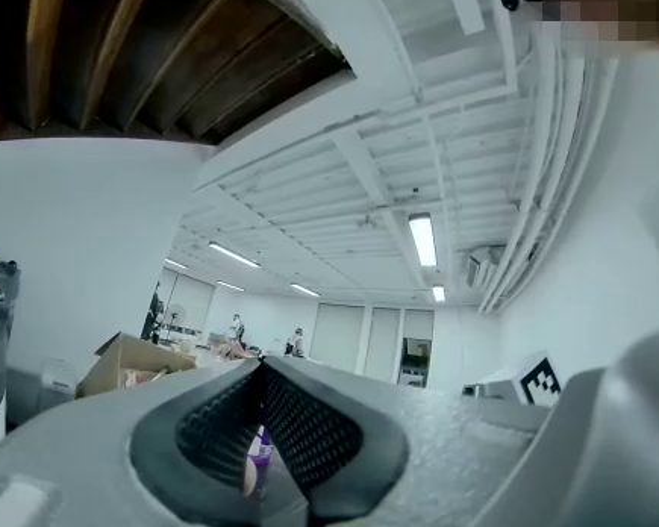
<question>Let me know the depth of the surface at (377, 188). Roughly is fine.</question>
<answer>The camera is 194 cm from the surface at (377, 188).</answer>
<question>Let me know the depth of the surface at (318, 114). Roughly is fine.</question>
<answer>The camera is 120 cm from the surface at (318, 114).</answer>
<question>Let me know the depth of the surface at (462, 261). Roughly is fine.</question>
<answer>The camera is 354 cm from the surface at (462, 261).</answer>
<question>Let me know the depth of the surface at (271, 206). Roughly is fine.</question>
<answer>The camera is 272 cm from the surface at (271, 206).</answer>
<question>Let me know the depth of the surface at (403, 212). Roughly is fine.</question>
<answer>The camera is 261 cm from the surface at (403, 212).</answer>
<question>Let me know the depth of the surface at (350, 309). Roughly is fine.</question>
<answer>The camera is 554 cm from the surface at (350, 309).</answer>
